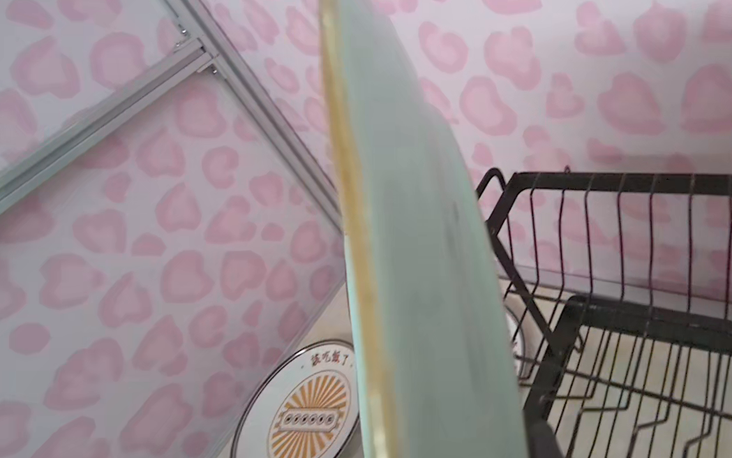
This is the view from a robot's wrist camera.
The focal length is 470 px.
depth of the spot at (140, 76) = 670 millimetres.
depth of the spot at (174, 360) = 773 millimetres.
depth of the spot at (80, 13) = 648 millimetres.
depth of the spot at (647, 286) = 514 millimetres.
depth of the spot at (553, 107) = 433 millimetres.
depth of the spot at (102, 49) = 666 millimetres.
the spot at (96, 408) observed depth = 724 millimetres.
